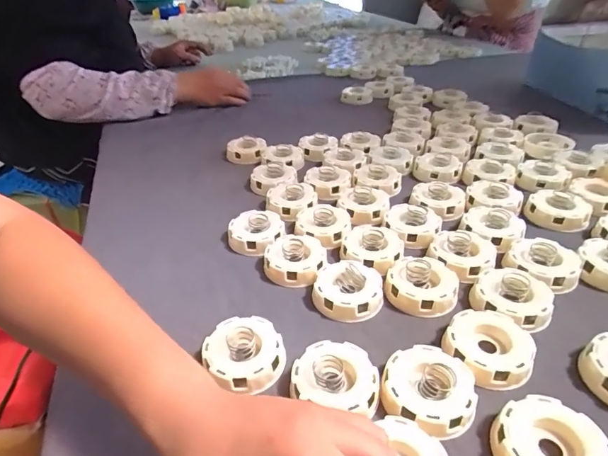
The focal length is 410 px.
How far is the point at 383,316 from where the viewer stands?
38.8 centimetres

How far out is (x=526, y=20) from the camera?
131.3cm

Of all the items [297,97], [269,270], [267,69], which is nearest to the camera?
[269,270]

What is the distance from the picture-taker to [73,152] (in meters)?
0.990

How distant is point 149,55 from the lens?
4.011 feet

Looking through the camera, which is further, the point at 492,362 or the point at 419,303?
the point at 419,303

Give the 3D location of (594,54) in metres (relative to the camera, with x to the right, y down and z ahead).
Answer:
(0.477, -0.286, 0.691)

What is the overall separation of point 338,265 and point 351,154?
0.886 feet

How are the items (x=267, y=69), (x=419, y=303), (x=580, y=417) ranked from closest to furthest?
1. (x=580, y=417)
2. (x=419, y=303)
3. (x=267, y=69)

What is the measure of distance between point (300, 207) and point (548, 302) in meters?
0.279

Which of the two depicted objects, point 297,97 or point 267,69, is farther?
point 267,69

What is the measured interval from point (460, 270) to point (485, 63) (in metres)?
0.901

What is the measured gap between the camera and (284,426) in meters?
0.191

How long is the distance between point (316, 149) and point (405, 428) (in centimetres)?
46.9

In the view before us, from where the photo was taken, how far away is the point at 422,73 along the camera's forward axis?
3.829 ft

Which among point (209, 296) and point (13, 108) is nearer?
point (209, 296)

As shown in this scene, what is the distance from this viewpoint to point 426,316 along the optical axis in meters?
0.383

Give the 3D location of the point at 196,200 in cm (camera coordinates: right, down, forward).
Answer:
(-15.8, -4.1, 59.6)

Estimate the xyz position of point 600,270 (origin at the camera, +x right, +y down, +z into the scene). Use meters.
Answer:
(0.287, 0.041, 0.407)

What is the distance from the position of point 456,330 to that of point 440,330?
0.030m

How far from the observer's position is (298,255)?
0.438 m

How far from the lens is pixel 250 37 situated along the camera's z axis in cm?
159.4

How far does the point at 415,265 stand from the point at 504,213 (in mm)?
144
